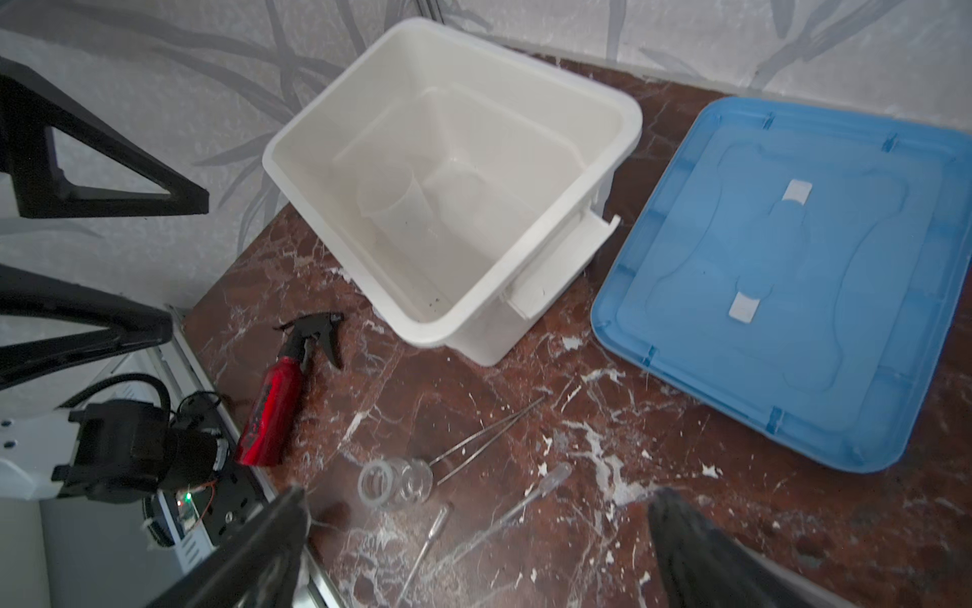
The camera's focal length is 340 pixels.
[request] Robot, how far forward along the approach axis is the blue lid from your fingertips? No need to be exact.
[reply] 0.23 m.
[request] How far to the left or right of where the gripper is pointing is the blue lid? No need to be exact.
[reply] 0.30 m right.
